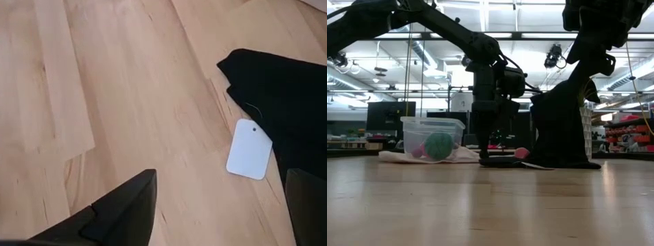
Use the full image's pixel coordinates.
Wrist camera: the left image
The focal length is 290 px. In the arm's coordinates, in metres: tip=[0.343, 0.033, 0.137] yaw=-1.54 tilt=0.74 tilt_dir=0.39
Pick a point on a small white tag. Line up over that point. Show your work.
Small white tag: at (250, 150)
Spot straight below the gripper: (265, 208)
Offset right in the image ≈ -0.010 m
Offset up in the image ≈ 0.052 m
Image right, in the arm's axes = (cos(yaw), sin(yaw)) = (cos(-1.54), sin(-1.54)) = (0.031, -1.000)
Image up, in the arm's axes = (-sin(yaw), cos(yaw)) = (1.000, 0.031)
Move = offset right × image right + offset up × image up = -0.010 × (0.031, -1.000) + 0.052 × (1.000, 0.031) = (0.052, 0.012) m
New position = tip + move = (0.343, 0.033) + (0.052, 0.012) = (0.395, 0.045) m
Distance to move = √(0.052² + 0.012²) = 0.053 m
Lined up to begin with (within 0.02 m)? 0.053 ≥ 0.02, so no
